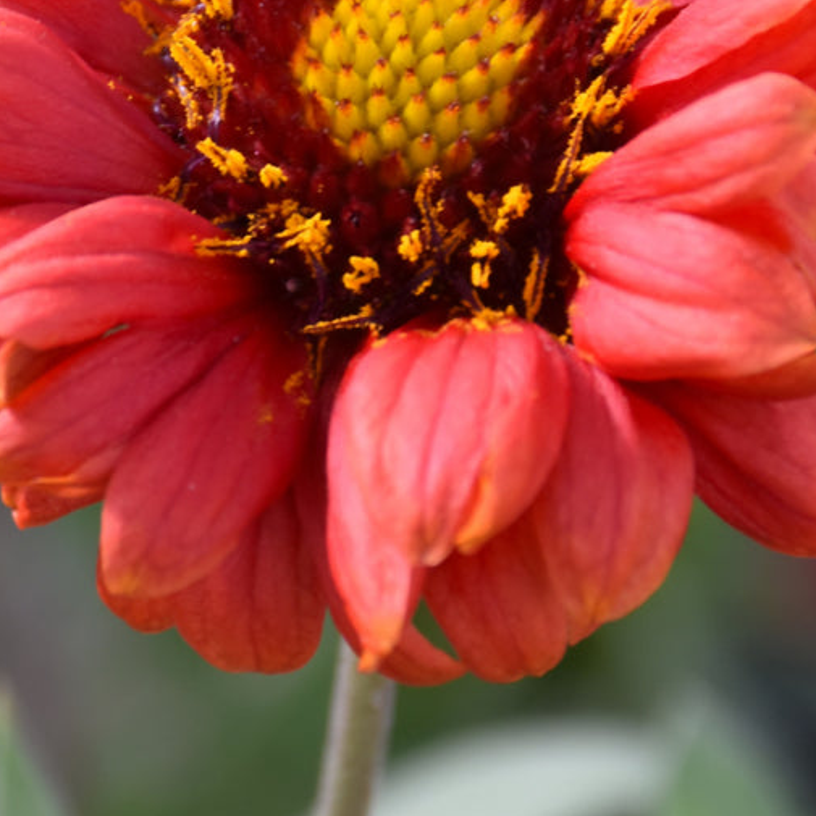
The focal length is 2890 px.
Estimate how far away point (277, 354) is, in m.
0.162
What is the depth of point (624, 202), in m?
0.157
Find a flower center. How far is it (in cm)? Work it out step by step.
Pixel: (399, 104)
Edges: (172, 191), (666, 7)
Span in pixels = √((666 − 172)² + (191 − 7)²) = 527 px
Real span ≈ 3.2 cm
Depth = focal length × real span ÷ span in pixels = 2890 × 3.2 ÷ 527 = 17.5 cm
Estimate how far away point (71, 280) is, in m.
0.151
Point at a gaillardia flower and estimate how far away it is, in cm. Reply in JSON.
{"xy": [399, 164], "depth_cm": 17.4}
